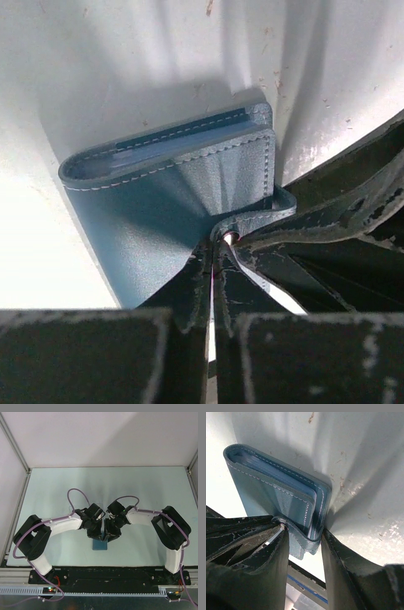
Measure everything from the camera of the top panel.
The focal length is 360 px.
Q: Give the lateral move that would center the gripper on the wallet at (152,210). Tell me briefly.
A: Roughly 2.2 centimeters to the left for the wallet at (152,210).
